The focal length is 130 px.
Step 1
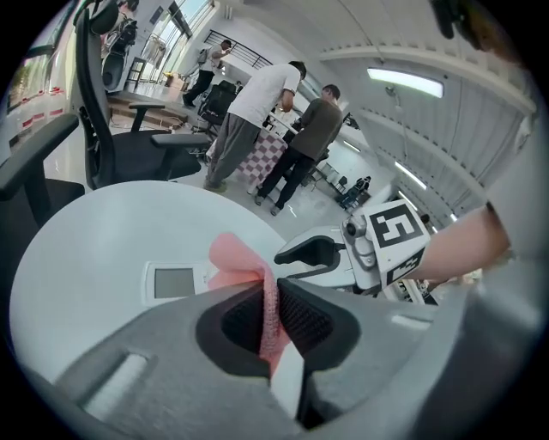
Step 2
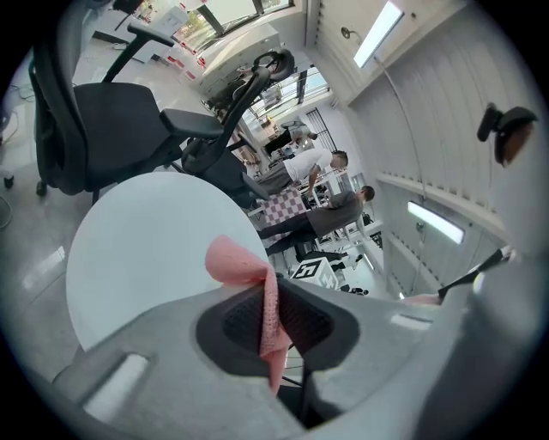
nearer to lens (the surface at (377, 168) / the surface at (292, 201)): surface at (292, 201)
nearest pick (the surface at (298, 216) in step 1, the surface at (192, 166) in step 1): surface at (192, 166) in step 1
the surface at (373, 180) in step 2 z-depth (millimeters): 3007
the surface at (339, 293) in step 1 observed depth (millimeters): 68
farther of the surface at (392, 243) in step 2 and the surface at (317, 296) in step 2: surface at (392, 243) in step 2
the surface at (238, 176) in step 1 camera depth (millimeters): 1820
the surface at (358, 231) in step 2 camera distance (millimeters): 3280
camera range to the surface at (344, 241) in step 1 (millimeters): 170
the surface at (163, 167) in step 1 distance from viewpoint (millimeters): 425
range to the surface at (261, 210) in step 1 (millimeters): 1622
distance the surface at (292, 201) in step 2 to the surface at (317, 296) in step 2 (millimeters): 1576
